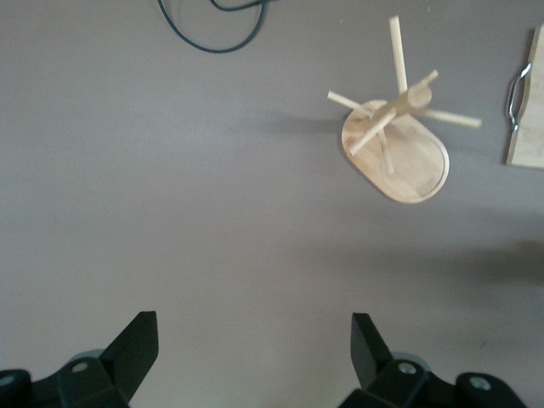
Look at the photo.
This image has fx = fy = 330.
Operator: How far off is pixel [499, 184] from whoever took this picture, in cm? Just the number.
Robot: 61.5
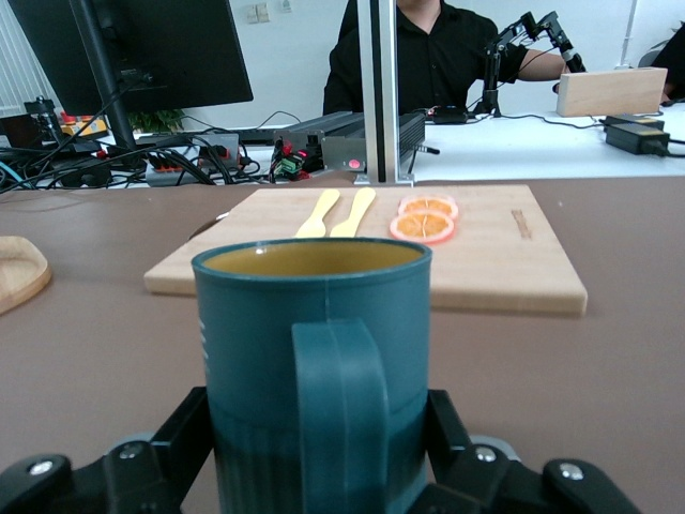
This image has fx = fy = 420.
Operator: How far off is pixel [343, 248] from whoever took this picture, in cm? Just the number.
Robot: 16.0
